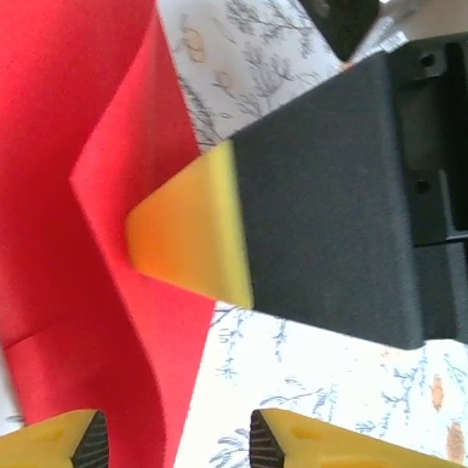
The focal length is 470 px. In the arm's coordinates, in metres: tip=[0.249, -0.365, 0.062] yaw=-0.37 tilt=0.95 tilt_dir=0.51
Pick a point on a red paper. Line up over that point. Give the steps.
Red paper: pixel (49, 86)
Spot straight below the gripper: (65, 414)
Error right in the picture ≈ -0.012 m
Error up in the picture ≈ 0.092 m
Picture right, in the arm's axes = (cos(yaw), sin(yaw)) = (cos(-0.37), sin(-0.37)) = (0.932, -0.362)
Picture up, in the arm's axes = (-sin(yaw), cos(yaw)) = (0.362, 0.932)
Move = error right · picture right + error up · picture up = -0.012 · (0.932, -0.362) + 0.092 · (0.362, 0.932) = (0.022, 0.090) m
Target = tip + move = (0.249, -0.365) + (0.022, 0.090) = (0.271, -0.275) m
Length of the move = √(0.022² + 0.090²) = 0.093 m
Lined up already (within 0.02 m)? 0.093 ≥ 0.02, so no
